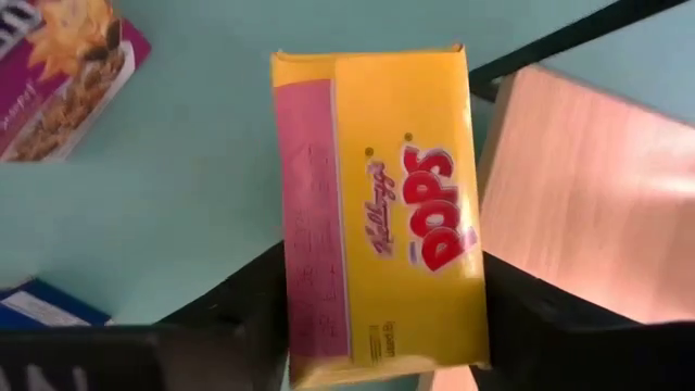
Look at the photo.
Prompt: What's the camera depth reading for the spot at pixel (72,228), in inches?
Response: 6.7

Prompt: Find the distance between the spot at pixel (516,269) and the camera. Answer in inches.
Response: 3.2

Prompt: What depth does the camera see the spot at pixel (433,316) at, in inches?
Response: 2.8

